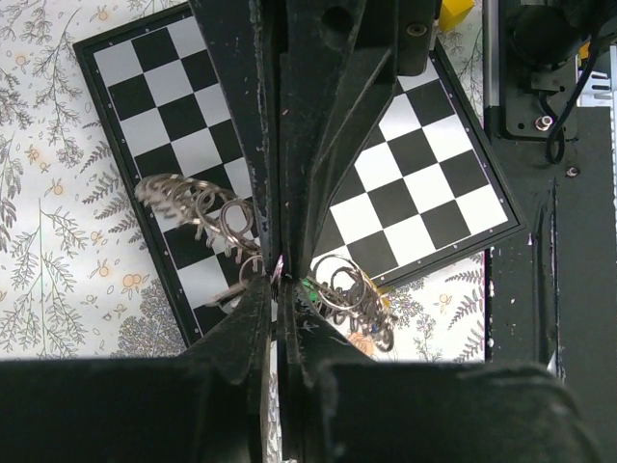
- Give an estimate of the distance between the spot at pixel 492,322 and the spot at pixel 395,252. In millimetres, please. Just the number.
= 113
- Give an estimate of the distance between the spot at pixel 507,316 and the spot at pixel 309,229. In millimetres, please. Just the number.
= 323
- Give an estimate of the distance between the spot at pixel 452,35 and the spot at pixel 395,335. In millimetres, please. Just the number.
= 297
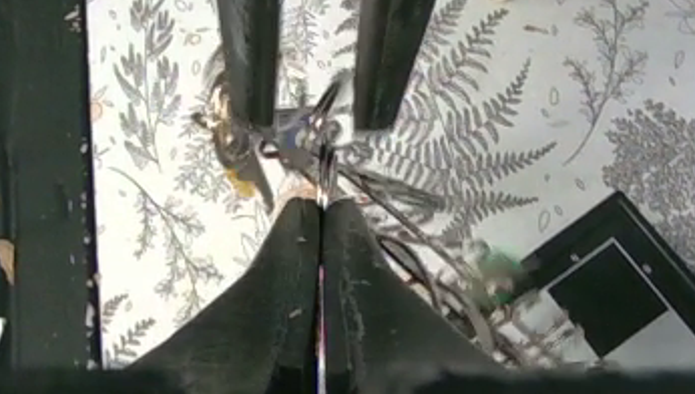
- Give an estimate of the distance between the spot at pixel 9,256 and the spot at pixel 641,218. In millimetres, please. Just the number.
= 312
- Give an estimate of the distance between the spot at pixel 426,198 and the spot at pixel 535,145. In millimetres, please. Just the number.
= 56
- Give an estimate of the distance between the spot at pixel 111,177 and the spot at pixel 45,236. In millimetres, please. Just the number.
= 46
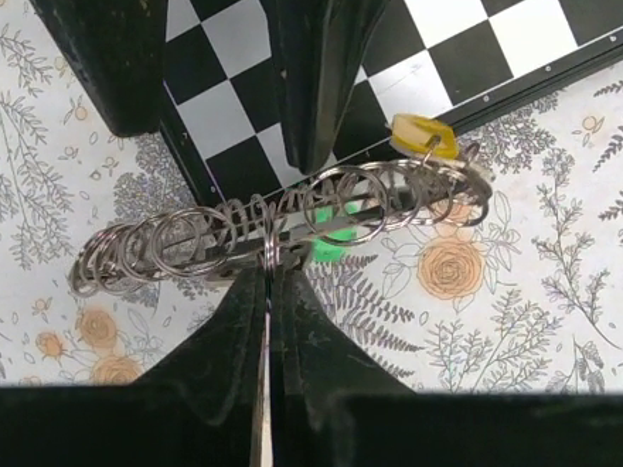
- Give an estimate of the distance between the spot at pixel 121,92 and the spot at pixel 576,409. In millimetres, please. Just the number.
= 110
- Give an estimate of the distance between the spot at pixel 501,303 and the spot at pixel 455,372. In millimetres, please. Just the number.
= 54
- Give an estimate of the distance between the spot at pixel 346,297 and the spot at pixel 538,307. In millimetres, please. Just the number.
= 118
